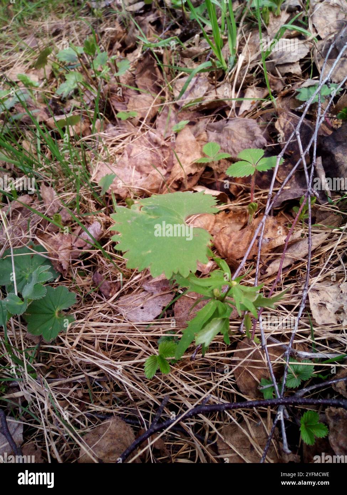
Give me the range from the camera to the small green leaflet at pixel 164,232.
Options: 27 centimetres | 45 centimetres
27 centimetres
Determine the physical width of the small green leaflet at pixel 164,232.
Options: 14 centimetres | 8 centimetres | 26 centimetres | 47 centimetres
8 centimetres
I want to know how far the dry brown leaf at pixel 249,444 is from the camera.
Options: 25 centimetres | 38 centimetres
25 centimetres
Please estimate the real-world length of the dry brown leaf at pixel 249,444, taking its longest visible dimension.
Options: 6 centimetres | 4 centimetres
6 centimetres
